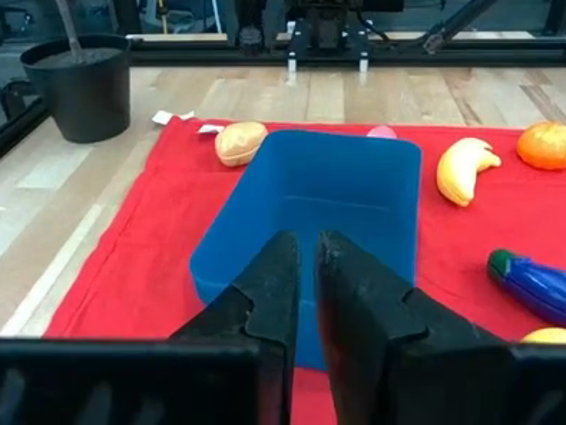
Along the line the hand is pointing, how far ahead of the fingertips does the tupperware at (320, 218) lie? 0.264 meters
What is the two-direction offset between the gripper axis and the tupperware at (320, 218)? Right: 0.036 meters and down: 0.118 meters
